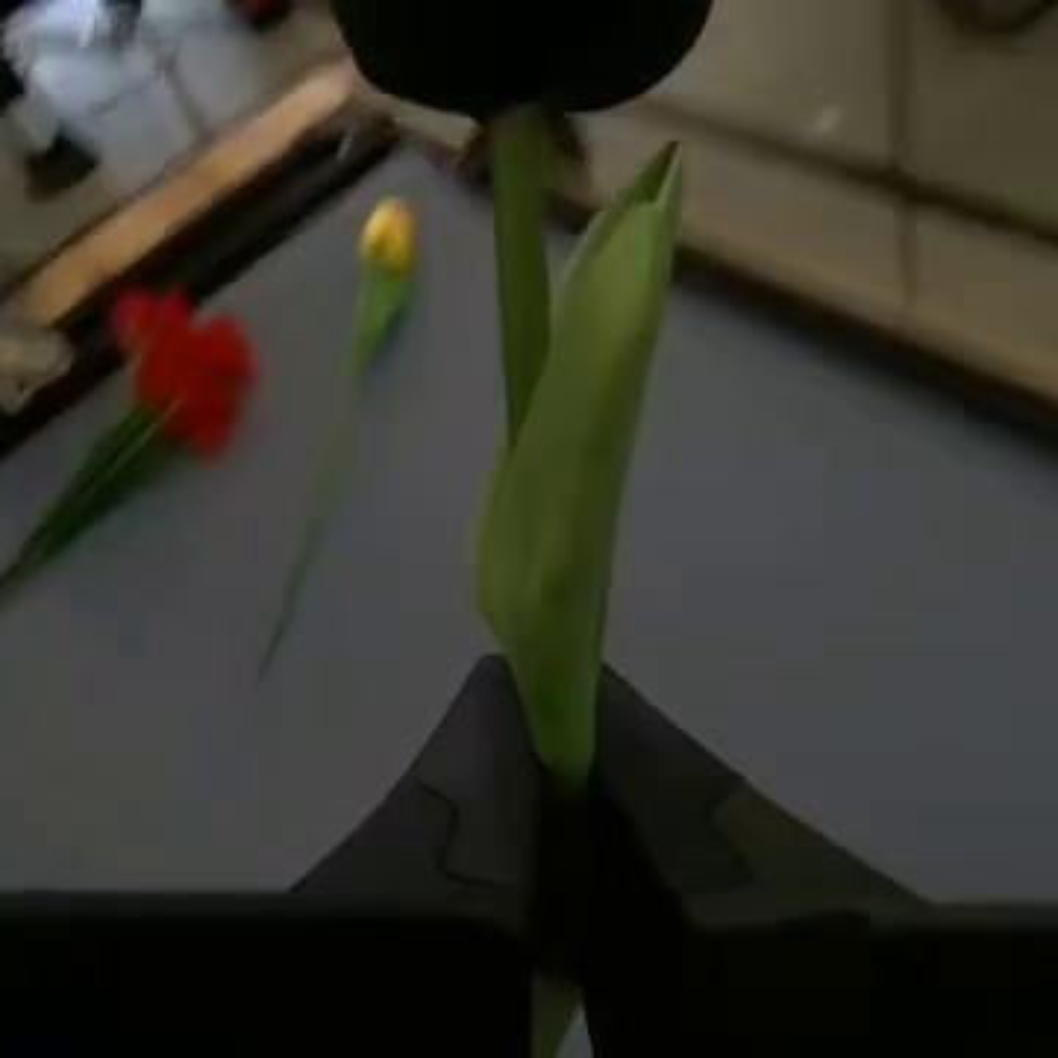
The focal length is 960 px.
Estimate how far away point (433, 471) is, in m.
0.502
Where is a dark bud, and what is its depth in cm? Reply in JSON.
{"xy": [518, 45], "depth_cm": 8.3}
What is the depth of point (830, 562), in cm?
40.3
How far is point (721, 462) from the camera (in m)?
0.450
